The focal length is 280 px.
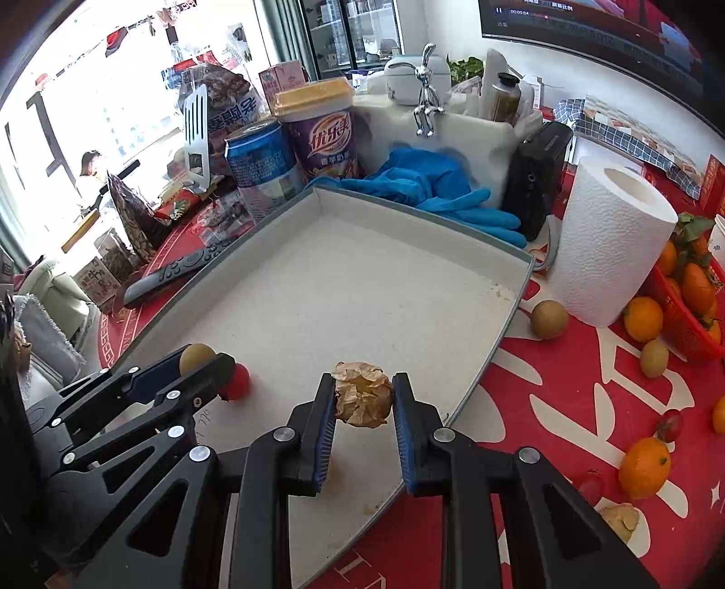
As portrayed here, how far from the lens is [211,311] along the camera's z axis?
0.216m

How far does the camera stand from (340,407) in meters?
0.103

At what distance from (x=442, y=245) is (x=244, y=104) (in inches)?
14.07

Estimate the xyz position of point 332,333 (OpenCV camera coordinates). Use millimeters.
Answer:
(-22, 16, 183)

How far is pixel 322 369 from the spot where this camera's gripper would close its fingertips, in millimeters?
47

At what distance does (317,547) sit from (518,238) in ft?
0.806

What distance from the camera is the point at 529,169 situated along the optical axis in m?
0.165

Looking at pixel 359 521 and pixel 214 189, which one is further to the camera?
pixel 214 189

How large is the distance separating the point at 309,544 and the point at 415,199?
0.244 metres

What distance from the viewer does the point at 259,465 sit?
6.2cm

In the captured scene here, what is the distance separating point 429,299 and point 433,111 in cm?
15.3

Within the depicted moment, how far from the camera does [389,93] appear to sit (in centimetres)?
19.9

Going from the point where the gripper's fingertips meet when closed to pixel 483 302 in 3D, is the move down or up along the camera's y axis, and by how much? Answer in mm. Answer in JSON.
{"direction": "up", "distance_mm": 41}

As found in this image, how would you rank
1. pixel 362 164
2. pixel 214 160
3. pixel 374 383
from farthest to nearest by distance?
1. pixel 214 160
2. pixel 362 164
3. pixel 374 383

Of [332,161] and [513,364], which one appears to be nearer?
[513,364]

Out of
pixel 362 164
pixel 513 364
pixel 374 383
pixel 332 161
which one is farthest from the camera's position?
pixel 362 164

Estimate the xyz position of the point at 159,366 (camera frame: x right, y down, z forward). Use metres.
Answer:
(-0.118, 0.033, 0.126)

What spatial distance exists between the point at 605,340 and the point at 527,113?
209mm

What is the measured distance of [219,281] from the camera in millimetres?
217

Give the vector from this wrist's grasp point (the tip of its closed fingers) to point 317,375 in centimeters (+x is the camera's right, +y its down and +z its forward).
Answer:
(-3.0, 0.4, 3.6)

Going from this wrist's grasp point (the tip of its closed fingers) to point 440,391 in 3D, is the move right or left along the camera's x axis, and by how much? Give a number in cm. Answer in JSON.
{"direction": "right", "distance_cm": 4.1}

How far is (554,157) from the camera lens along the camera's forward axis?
0.150 metres

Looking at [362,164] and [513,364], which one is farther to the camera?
[362,164]

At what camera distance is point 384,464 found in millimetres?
128

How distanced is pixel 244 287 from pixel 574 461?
0.898 ft

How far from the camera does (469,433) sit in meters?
0.134

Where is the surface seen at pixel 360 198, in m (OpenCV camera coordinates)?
(-0.004, -0.095, 0.224)
